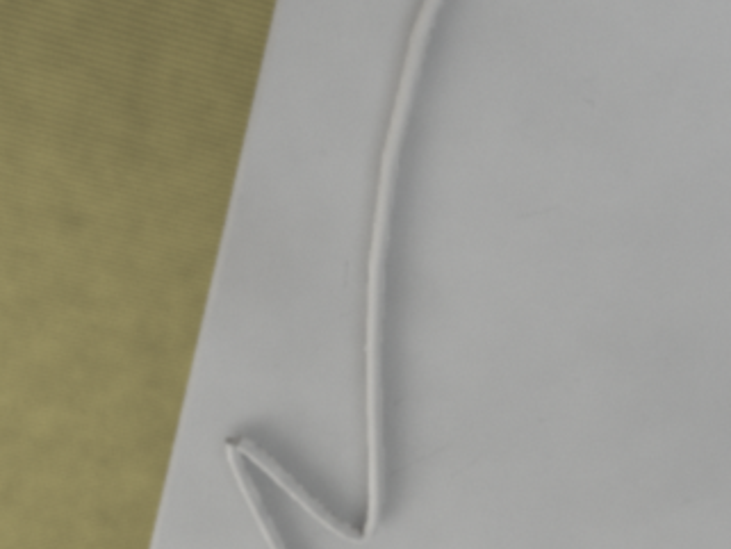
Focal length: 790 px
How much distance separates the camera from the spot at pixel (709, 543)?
27.1 cm
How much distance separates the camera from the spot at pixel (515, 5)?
19.1 cm
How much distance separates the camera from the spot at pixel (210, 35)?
93.8 cm
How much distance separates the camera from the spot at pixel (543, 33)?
19.4 cm
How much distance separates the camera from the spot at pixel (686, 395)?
24.3 cm
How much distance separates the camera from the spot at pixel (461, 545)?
27.1 cm
